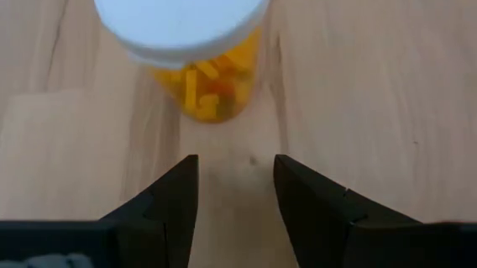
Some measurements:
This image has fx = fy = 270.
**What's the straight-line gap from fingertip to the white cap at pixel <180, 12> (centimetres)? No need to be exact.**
approx 6 centimetres

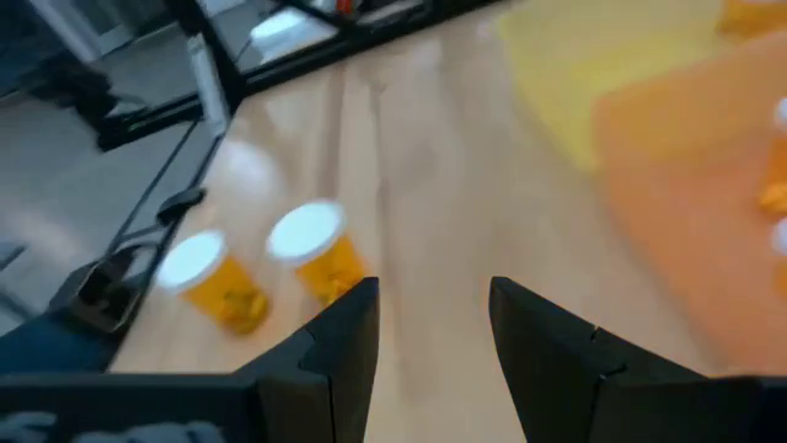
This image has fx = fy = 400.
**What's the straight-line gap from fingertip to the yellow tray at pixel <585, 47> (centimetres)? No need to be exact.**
approx 37 centimetres

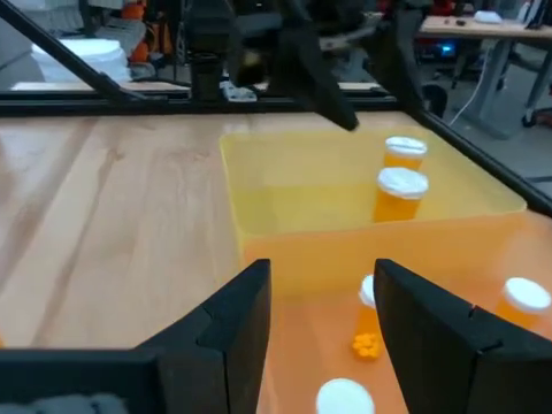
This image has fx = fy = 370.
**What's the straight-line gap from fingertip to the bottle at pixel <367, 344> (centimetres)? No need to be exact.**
approx 17 centimetres

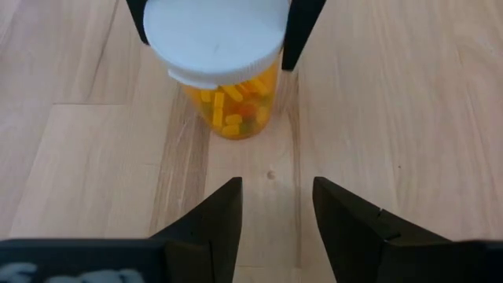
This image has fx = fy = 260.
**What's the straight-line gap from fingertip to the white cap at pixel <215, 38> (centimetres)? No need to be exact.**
approx 6 centimetres

